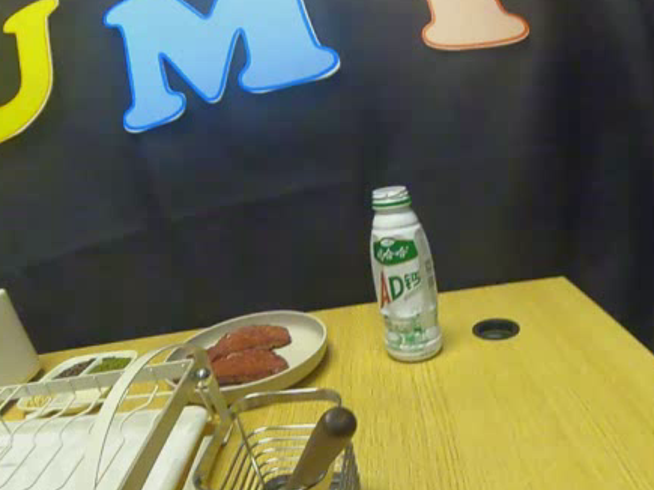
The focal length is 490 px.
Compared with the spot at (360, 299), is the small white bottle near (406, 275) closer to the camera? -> Yes.
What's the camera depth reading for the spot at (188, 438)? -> 38.6 centimeters.
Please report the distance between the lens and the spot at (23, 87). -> 71.6 centimeters.
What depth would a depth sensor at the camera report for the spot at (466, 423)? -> 36.4 centimeters.
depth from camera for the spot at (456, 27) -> 64.6 centimeters.
